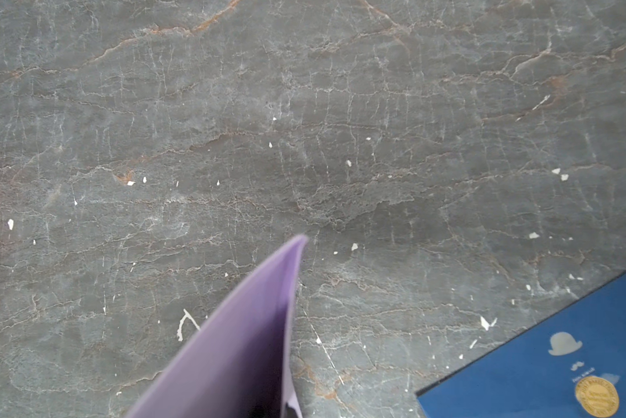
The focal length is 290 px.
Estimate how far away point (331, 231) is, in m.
0.248
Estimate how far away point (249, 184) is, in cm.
26.2
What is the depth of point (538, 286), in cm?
22.5
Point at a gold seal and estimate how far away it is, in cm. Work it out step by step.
Pixel: (598, 398)
Endpoints: (580, 403), (616, 389)
Size in pixels = sqrt((616 - 580)^2 + (403 - 389)^2) = 39 px
Real size: about 2.6 cm
Depth = focal length * real size / size in pixels = 290 * 2.6 / 39 = 19.3 cm
